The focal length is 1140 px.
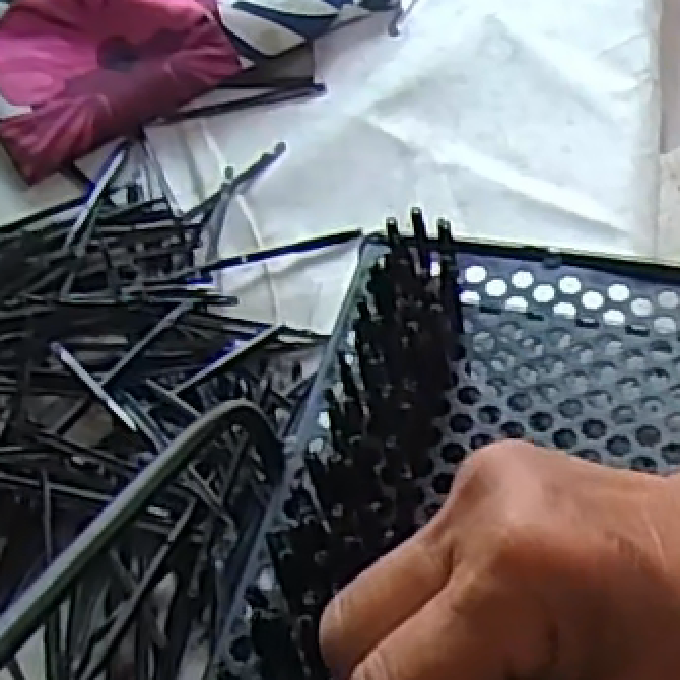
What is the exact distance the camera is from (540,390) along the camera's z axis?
389 millimetres

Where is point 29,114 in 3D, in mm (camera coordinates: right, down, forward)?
(-158, -115, 587)

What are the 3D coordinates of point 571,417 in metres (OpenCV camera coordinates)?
(0.077, 0.026, 0.381)

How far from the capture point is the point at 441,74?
602 millimetres

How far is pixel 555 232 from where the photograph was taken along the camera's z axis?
0.527 metres

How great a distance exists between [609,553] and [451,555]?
35 mm

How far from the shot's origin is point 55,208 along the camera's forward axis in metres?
0.571

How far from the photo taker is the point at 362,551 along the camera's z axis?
326 millimetres

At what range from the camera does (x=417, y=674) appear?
0.236 meters

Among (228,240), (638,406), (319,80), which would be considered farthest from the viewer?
(319,80)

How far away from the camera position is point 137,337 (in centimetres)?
50.2

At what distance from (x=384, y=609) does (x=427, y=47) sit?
16.75 inches

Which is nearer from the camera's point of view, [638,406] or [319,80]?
[638,406]

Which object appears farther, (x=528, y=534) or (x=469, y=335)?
(x=469, y=335)

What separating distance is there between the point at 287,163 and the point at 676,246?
30.74 inches

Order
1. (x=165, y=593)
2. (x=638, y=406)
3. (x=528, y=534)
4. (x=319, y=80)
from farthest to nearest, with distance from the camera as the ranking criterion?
1. (x=319, y=80)
2. (x=165, y=593)
3. (x=638, y=406)
4. (x=528, y=534)

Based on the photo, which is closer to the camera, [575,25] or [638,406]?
[638,406]

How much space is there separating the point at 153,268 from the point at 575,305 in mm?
212

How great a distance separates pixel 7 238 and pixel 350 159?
0.560ft

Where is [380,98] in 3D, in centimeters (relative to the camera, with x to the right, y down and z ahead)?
(2.1, -12.6, 59.1)

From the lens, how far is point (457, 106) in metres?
0.586

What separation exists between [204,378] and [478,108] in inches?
8.28

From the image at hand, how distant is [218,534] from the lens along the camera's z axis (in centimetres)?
43.5
